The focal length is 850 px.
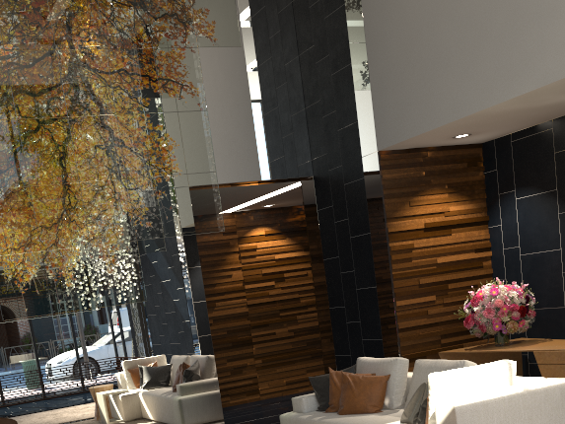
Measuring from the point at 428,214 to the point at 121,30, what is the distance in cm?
347

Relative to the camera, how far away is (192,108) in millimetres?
8728

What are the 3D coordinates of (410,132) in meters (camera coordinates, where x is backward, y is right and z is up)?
(-8.55, 1.20, 0.70)

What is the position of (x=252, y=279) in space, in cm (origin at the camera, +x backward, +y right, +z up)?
(-1295, -44, -98)

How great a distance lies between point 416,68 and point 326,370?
3.69m

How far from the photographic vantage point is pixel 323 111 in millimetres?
9968

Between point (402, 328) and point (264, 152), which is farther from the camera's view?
point (264, 152)

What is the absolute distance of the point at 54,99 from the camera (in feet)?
26.8

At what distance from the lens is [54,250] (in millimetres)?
7930

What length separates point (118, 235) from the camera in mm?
8215

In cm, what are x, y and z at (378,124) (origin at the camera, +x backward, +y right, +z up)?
(-903, 94, 81)

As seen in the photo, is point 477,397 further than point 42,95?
No

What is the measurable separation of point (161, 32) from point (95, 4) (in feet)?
2.07

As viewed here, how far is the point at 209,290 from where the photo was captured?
498 inches

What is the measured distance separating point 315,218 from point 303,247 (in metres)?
3.11

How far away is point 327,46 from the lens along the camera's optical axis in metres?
9.81

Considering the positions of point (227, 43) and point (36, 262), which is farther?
point (227, 43)

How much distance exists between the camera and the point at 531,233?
8969 millimetres

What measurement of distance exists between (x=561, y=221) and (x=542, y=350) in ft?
5.02

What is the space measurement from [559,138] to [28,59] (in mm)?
4914

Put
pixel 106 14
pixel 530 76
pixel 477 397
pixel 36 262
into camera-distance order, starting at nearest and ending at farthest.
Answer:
1. pixel 477 397
2. pixel 530 76
3. pixel 36 262
4. pixel 106 14

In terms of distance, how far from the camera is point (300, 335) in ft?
43.3

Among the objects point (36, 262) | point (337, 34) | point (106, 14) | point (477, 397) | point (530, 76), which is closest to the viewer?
point (477, 397)
